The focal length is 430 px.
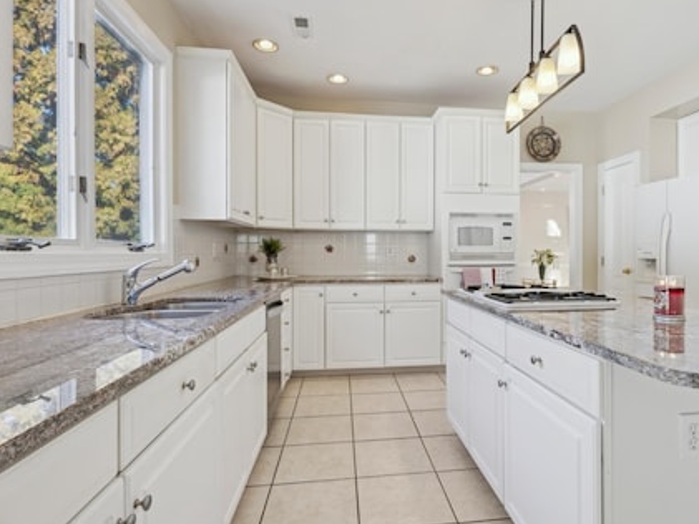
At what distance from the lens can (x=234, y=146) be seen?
308 cm

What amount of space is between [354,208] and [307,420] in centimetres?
201

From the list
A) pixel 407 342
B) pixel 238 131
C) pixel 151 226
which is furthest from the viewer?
pixel 407 342

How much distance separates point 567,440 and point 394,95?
3823mm

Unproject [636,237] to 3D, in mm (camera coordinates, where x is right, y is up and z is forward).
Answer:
(2717, 228, 3723)

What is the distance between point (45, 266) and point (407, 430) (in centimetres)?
205

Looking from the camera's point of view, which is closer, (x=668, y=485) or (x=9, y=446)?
(x=9, y=446)

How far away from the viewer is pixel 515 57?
133 inches

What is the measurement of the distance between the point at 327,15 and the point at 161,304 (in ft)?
7.11

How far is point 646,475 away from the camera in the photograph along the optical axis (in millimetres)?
1039

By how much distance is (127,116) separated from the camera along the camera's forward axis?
2.44 m

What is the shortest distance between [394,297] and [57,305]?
2.61m

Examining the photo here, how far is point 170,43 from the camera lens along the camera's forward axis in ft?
9.36

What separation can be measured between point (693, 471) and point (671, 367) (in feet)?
1.66

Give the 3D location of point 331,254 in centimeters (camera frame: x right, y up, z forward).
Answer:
(-15, 8, 443)

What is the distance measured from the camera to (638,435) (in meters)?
1.04

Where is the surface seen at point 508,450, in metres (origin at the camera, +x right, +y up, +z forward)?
(0.63, -0.74, 1.62)

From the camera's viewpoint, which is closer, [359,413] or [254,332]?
[254,332]

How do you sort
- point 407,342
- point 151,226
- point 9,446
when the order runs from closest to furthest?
point 9,446, point 151,226, point 407,342

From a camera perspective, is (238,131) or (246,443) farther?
(238,131)

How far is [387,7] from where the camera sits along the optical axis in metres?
2.80

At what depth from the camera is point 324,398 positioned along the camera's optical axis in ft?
10.9

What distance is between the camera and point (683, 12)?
8.49 feet
